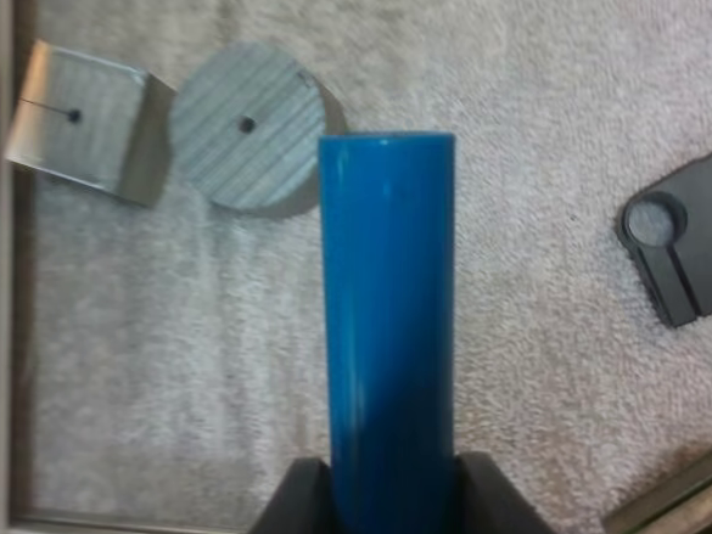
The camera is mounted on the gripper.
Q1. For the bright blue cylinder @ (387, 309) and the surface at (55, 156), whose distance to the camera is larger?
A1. the surface at (55, 156)

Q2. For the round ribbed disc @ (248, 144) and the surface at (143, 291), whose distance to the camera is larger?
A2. the surface at (143, 291)

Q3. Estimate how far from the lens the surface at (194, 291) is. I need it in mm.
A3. 256 mm

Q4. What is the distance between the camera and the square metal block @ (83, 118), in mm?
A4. 234 mm

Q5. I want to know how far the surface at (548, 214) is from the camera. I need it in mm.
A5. 230 mm

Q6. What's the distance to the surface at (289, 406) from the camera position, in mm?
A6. 246 mm

